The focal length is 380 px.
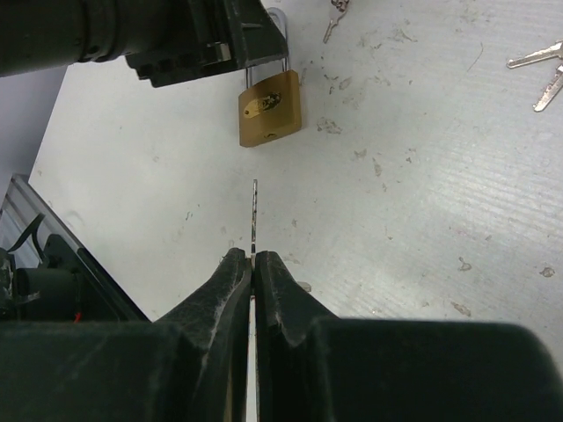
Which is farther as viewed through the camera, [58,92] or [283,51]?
[58,92]

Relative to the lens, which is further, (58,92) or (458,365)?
(58,92)

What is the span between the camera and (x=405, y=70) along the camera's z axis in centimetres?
25.3

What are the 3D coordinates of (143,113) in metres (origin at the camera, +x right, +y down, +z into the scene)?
(-0.153, -0.108, 0.415)

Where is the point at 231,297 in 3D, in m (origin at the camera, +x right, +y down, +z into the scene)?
(-0.012, 0.021, 0.094)

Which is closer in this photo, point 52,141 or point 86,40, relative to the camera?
point 86,40

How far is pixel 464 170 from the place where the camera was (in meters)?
0.224

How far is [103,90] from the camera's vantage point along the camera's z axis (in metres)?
0.476

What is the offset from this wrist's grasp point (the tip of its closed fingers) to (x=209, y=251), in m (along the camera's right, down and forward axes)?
(-0.051, 0.017, 0.180)

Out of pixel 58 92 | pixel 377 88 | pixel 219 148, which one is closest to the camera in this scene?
pixel 377 88

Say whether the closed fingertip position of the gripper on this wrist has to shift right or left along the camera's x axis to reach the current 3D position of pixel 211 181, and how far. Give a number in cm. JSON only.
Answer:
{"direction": "left", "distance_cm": 5.1}

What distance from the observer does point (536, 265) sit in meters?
0.199

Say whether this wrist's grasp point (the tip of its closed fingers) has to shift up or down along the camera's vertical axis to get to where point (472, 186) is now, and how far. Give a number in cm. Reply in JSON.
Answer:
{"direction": "up", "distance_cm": 3.2}

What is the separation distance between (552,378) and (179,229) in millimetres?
344

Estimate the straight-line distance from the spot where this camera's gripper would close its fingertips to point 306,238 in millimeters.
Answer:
130

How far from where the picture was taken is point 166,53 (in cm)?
22.4

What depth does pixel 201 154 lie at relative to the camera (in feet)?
1.157

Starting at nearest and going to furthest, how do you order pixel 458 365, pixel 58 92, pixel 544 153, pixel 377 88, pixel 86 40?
pixel 458 365, pixel 86 40, pixel 544 153, pixel 377 88, pixel 58 92

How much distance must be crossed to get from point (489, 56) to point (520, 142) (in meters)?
0.055

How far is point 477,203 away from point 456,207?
0.010m

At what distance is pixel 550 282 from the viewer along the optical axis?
19.5 centimetres

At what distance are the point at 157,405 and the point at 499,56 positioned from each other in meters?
0.254

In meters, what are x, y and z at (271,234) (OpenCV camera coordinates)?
(-0.008, 0.018, 0.294)

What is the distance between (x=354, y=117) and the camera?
0.269m

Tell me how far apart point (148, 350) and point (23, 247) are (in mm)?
615

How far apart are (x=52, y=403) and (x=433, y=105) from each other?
0.825 ft

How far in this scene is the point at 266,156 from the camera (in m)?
0.308
